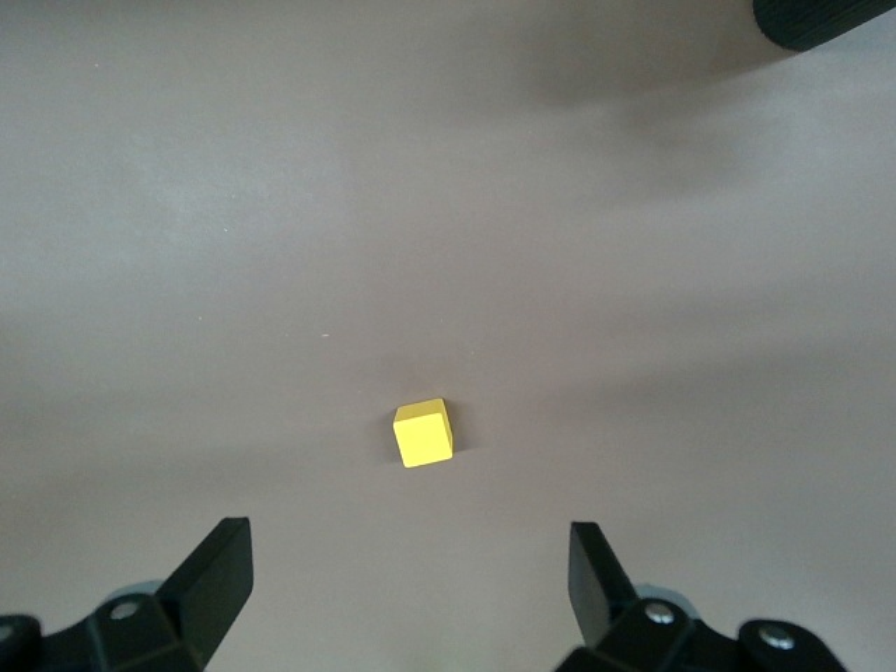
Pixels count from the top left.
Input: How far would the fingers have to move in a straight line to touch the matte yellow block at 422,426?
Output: roughly 36.5 cm
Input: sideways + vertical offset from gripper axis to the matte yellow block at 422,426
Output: left 1.4 cm, down 6.8 cm
